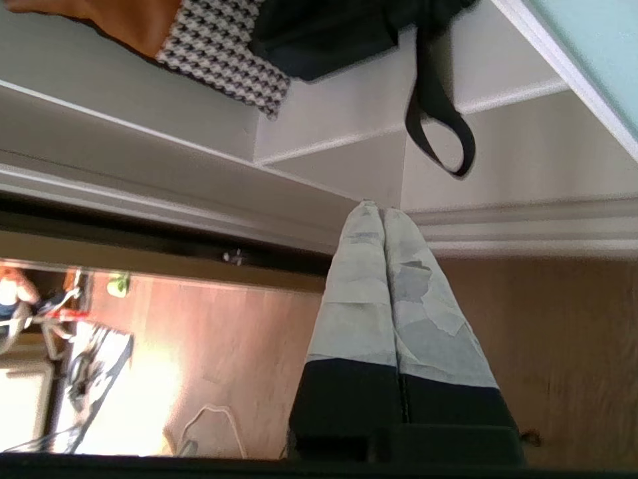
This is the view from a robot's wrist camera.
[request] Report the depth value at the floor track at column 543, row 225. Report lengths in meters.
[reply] 0.849 m
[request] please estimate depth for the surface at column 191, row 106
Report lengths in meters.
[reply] 0.750 m
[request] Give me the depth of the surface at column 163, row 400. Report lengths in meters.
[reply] 2.110 m
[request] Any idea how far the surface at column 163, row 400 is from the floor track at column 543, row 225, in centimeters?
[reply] 192.9 cm
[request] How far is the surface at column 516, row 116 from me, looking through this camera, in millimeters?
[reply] 924 mm
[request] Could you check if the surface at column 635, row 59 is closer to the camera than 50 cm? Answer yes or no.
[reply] yes
